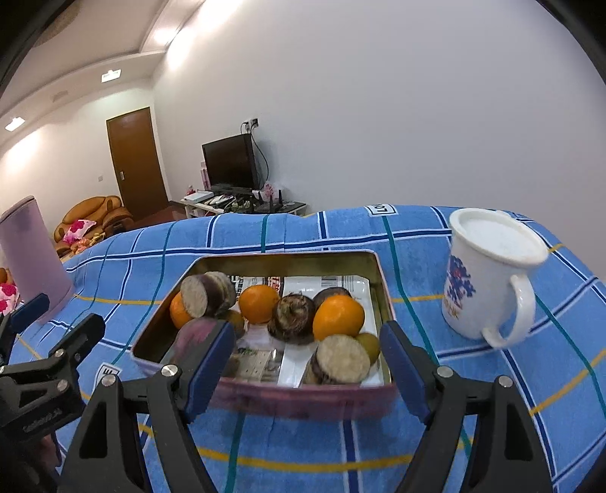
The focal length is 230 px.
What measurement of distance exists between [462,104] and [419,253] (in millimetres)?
963

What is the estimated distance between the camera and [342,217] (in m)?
0.285

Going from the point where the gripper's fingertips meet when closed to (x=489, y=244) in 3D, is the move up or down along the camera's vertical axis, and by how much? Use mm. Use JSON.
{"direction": "up", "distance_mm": 50}

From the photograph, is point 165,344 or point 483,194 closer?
point 165,344

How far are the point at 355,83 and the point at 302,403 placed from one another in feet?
4.384

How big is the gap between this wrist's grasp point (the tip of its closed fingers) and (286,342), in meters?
0.073

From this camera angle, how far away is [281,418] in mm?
138

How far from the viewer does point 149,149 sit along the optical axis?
3.172m

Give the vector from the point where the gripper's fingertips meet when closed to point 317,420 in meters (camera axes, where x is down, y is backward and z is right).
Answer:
(0.074, -0.006, 0.007)

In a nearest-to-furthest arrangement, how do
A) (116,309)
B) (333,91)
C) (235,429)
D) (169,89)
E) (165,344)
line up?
(235,429)
(165,344)
(116,309)
(333,91)
(169,89)

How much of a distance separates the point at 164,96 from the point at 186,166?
1.402 m

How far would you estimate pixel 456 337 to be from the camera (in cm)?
17.7

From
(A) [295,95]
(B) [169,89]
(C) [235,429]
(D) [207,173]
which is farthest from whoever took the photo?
(B) [169,89]

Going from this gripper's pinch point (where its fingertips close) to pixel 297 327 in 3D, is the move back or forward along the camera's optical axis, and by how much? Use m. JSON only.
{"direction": "forward", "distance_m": 0.053}

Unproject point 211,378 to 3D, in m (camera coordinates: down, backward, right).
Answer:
(0.046, -0.079, -0.037)

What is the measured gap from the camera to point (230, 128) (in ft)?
5.788

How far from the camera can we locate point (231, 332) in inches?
4.20

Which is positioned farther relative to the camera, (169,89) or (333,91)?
(169,89)

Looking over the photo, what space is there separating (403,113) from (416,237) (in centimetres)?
98.0

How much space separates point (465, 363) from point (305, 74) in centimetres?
154.0

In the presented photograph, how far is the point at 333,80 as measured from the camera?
3.296 ft

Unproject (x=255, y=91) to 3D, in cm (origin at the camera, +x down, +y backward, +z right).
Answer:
(-128.3, -138.4, -38.7)

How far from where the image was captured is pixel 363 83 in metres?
0.912

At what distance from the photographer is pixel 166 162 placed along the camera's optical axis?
3.238 m

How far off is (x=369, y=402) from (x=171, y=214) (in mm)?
4170

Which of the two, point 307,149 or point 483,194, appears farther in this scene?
point 307,149

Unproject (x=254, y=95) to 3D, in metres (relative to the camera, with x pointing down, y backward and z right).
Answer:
(-1.261, -1.406, -0.395)
